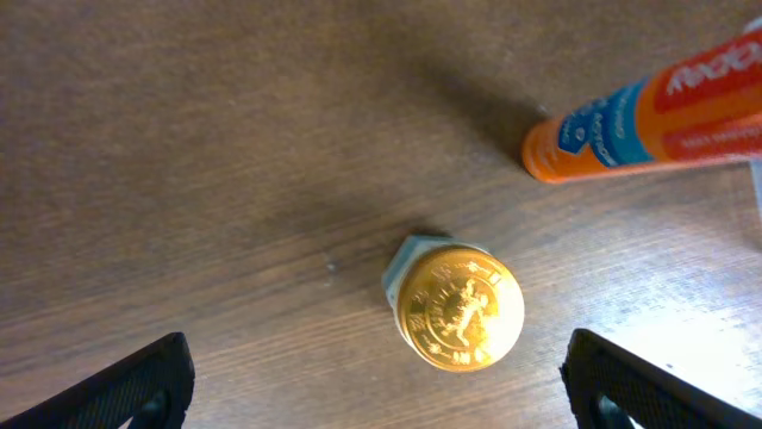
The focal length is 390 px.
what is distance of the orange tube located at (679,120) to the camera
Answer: about 9 centimeters
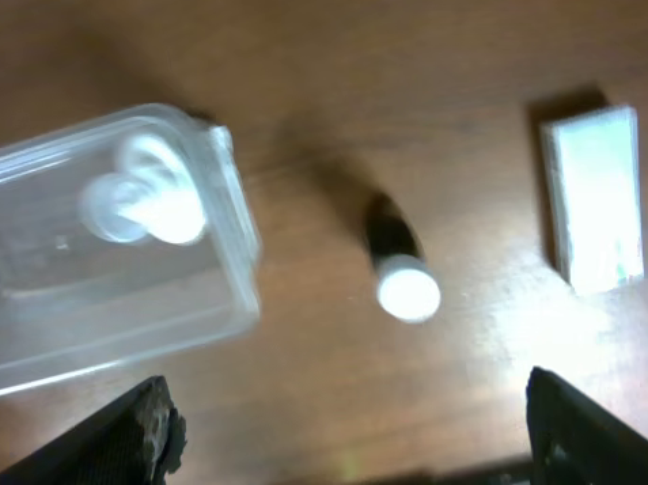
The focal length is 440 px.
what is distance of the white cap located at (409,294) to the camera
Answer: about 23 centimeters
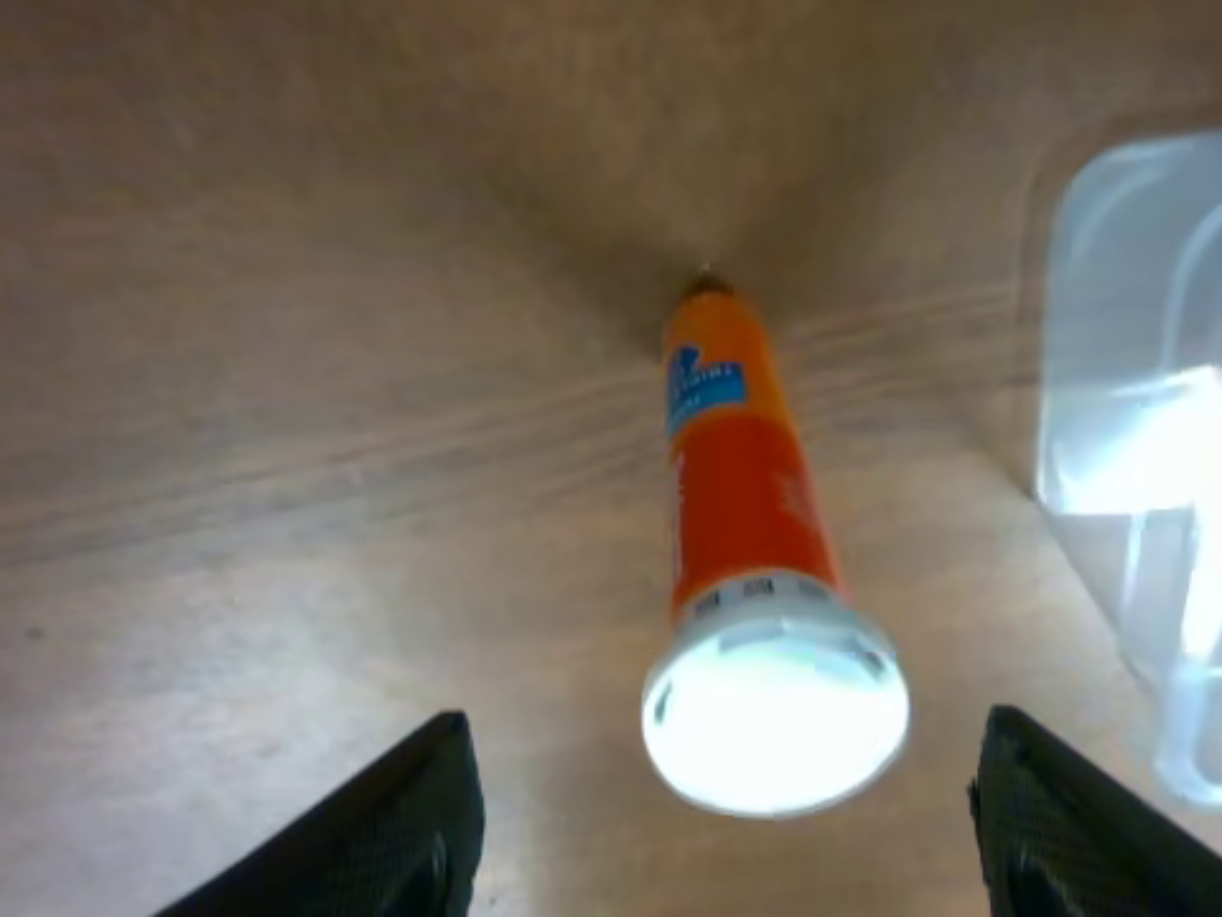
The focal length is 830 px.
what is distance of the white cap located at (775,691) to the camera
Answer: about 11 centimeters
